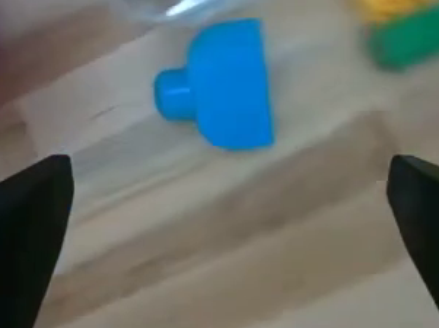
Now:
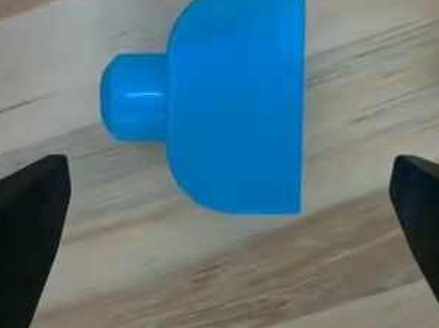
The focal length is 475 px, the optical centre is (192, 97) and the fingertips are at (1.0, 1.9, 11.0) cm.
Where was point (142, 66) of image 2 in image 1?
[176, 75]
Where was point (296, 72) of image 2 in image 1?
[262, 66]
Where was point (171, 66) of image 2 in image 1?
[191, 72]
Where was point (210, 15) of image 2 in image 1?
[207, 42]
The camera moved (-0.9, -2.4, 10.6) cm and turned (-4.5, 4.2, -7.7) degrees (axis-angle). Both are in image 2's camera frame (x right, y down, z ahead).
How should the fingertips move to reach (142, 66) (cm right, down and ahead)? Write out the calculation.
Match in image 1: (176, 75)
Lens distortion: small
Without the rotation = (176, 75) rotated by (4.5, -4.2, 7.7) degrees = (147, 33)
Shift in y = 33 - 66 = -33 px
Pixels from centre = 33 - 97 = -64 px
Depth = (focal length * move down - pixels from centre * move ahead) / shift = (475 * (-2.4) - (-64) * 10.6) / (-33) = (-1140 - (-678.4)) / (-33) = -461.6 / (-33) = 14.0 cm
Right of the camera = (x - centre x) * depth / focal length = (142 - 192) * 14.0 / 475 = -1.5 cm
Down from the camera = (y - centre y) * depth / focal length = (66 - 97) * 14.0 / 475 = -0.9 cm
Offset = (right, down, depth) - fingertips = (-1.5, -0.9, 14.0) - (1.0, 1.9, 11.0) = (-2.5, -2.8, 3.0) cm
Would the fingertips close on that exact spot? no
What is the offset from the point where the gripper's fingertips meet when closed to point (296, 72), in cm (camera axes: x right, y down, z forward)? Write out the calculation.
Match in image 1: (262, 66)
Lens distortion: small
Without the rotation = (262, 66) rotated by (4.5, -4.2, 7.7) degrees = (233, 36)
Shift in x = 233 - 296 = -63 px
Pixels from centre = 233 - 192 = 41 px
Depth = (focal length * move right - pixels from centre * move ahead) / shift = (475 * (-0.9) - 41 * 10.6) / (-63) = (-427.5 - 434.6) / (-63) = -862.1 / (-63) = 13.7 cm
Right of the camera = (x - centre x) * depth / focal length = (296 - 192) * 13.7 / 475 = 3.0 cm
Down from the camera = (y - centre y) * depth / focal length = (72 - 97) * 13.7 / 475 = -0.7 cm
Offset = (right, down, depth) - fingertips = (3.0, -0.7, 13.7) - (1.0, 1.9, 11.0) = (2.0, -2.6, 2.7) cm
Would the fingertips close on that exact spot? no
